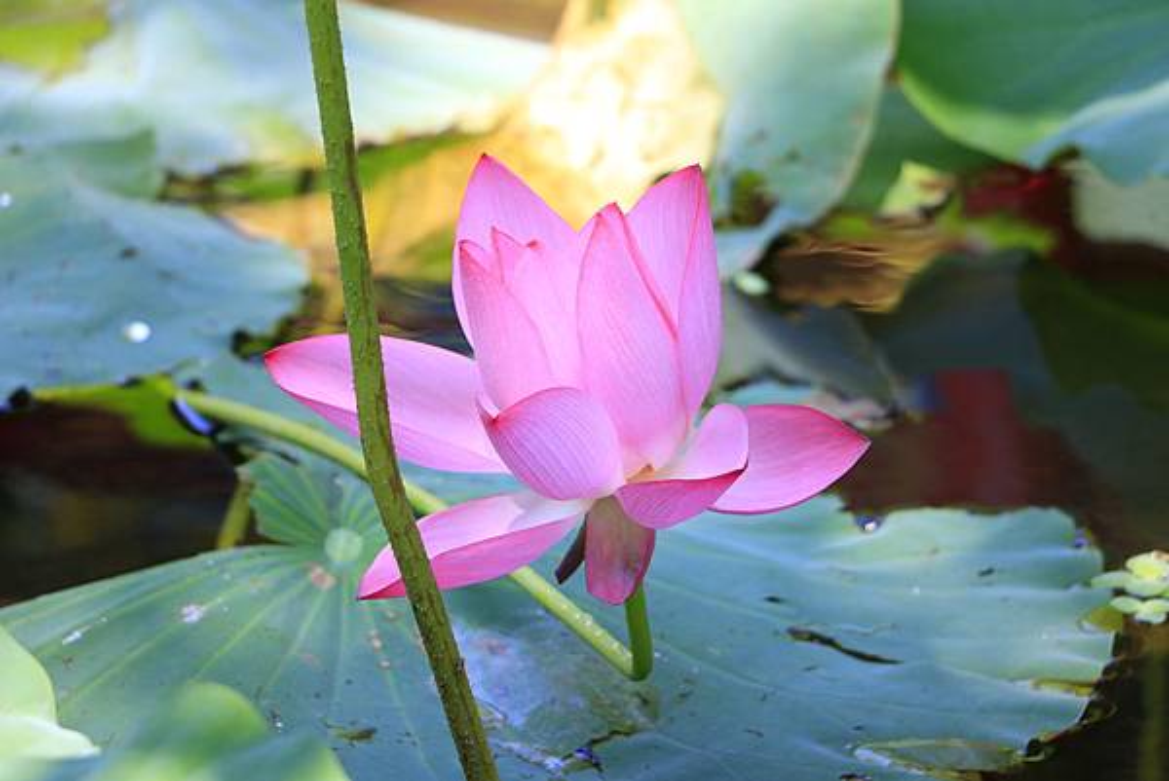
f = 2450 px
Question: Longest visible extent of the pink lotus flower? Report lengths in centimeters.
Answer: 20.0 cm.

